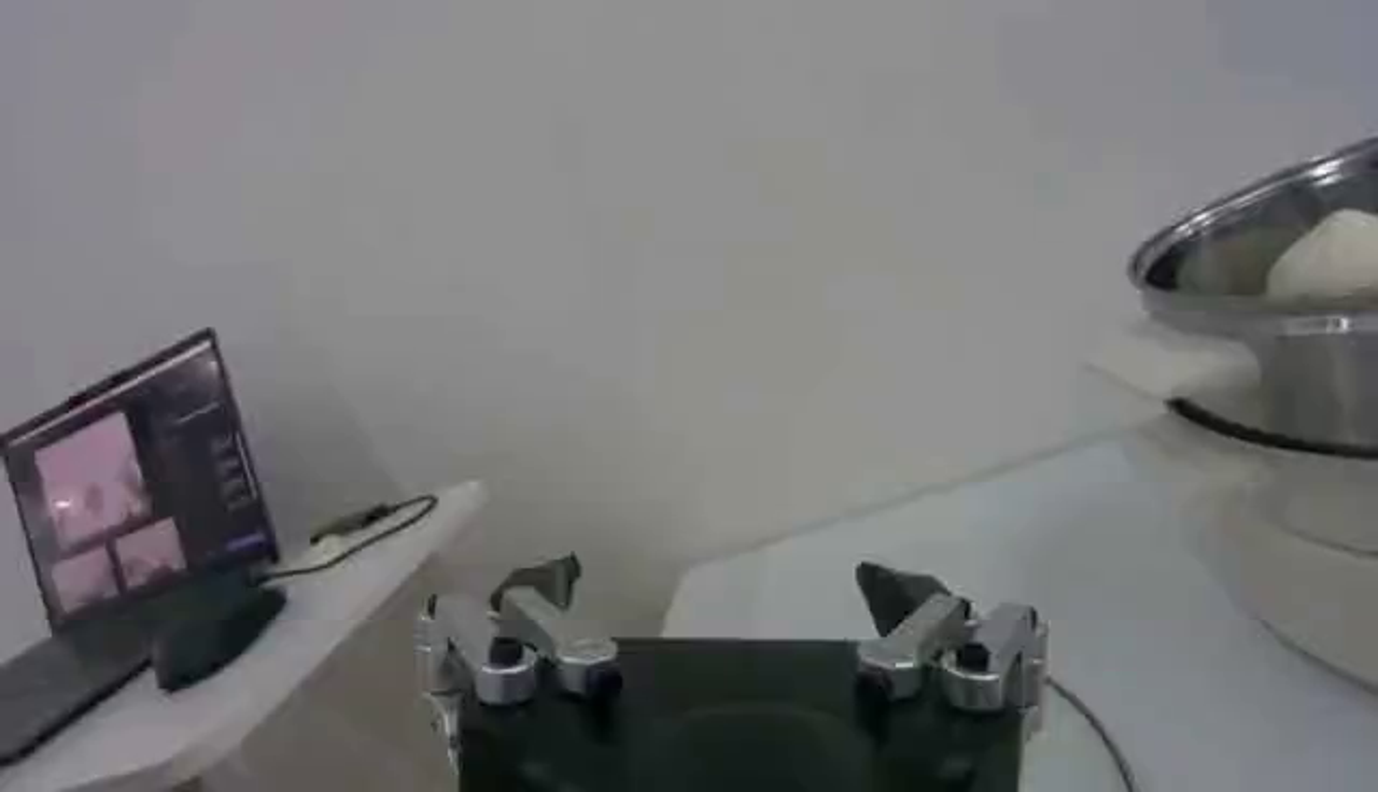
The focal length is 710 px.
Operator: Verify: width of the mouse at <207, 640> > 0.8 in? Answer in JSON.
Robot: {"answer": true}
Operator: How far does the camera sit from the laptop at <125, 465> (inches)? Answer in JSON.
Robot: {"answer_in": 30.3}
